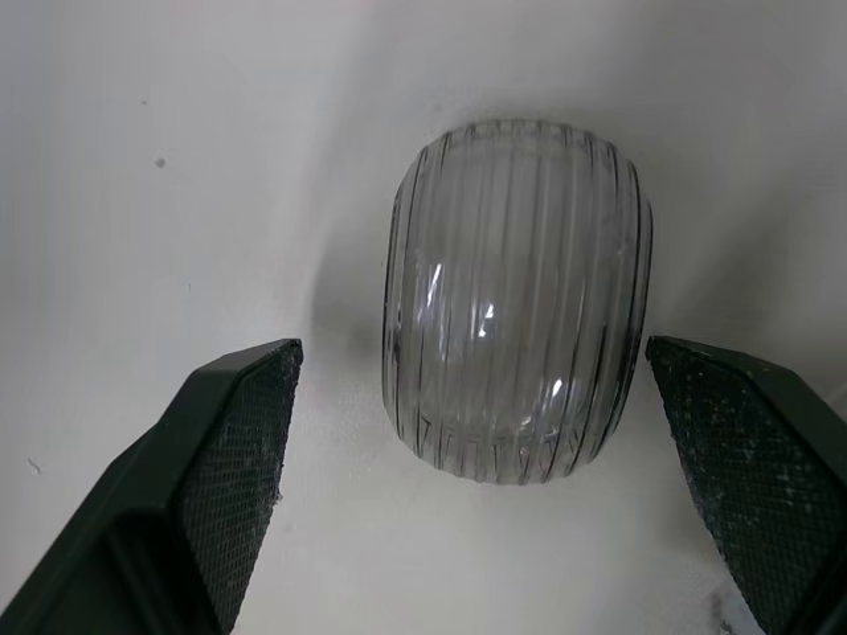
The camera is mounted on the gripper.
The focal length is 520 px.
2 cm wide hole, the lid pass or not

no

real length of the lid, in centimetres? Just the number.

6

What depth would a depth sensor at the camera report for the lid, in centimetres? Just the number.

8

